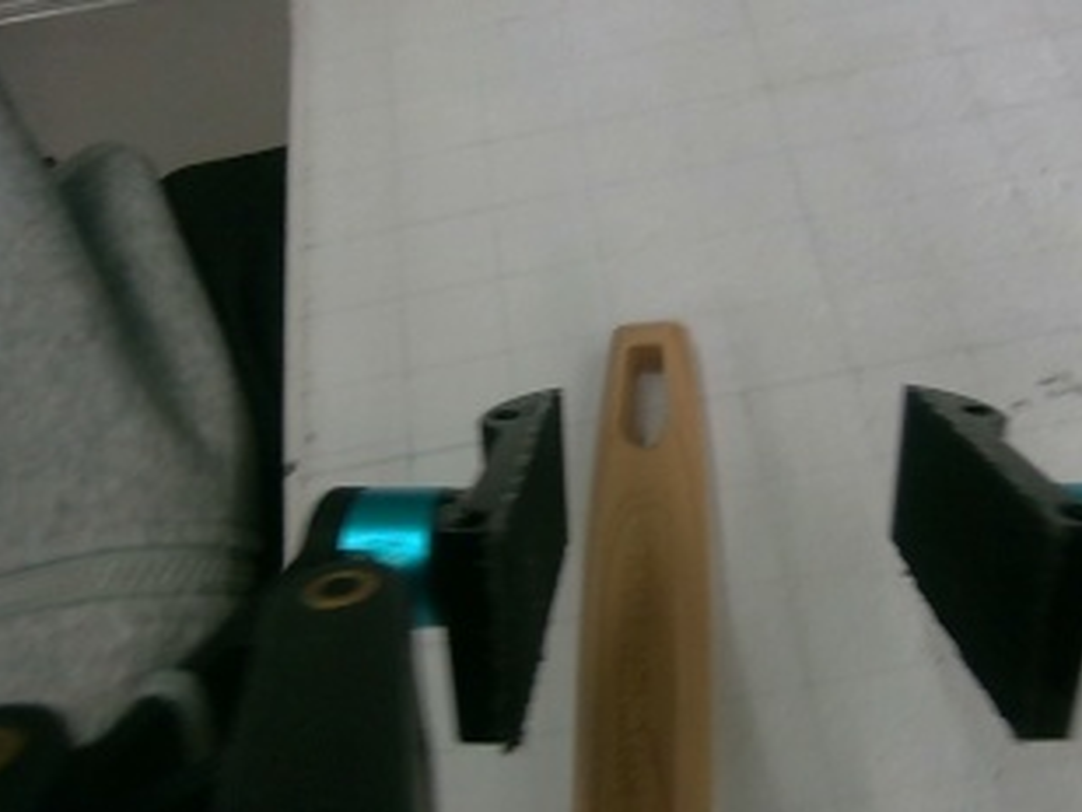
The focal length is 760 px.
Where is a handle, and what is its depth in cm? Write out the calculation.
Position in the image: (646, 579)
Edges: (586, 581), (709, 581)
Apparent span = 709 − 586 = 123 px
Physical span ≈ 2.2 cm
Depth = focal length × physical span ÷ apparent span = 760 × 2.2 ÷ 123 = 13.6 cm
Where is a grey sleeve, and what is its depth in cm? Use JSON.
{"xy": [71, 351], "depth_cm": 19.6}
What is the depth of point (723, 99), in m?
0.188
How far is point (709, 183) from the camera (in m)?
0.179
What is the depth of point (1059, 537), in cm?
6.7
